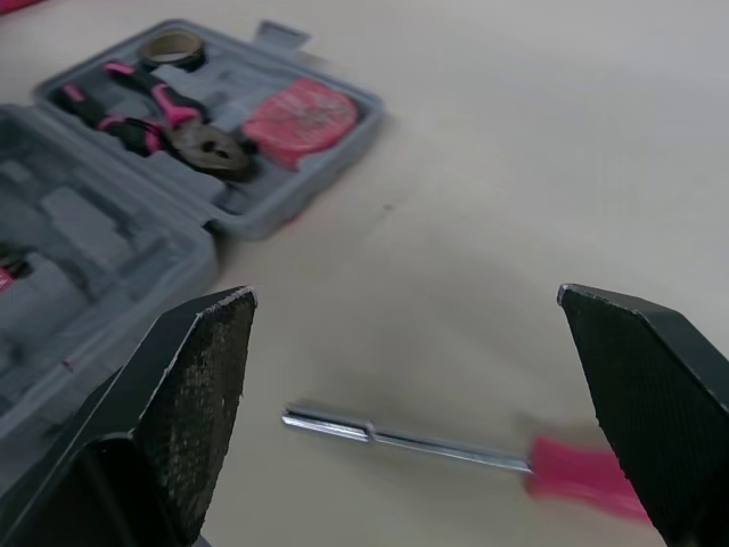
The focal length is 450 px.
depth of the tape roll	32.1 centimeters
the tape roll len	4.5 centimeters
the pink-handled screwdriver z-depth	15.1 centimeters
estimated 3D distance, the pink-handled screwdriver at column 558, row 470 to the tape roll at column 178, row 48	35.0 centimeters
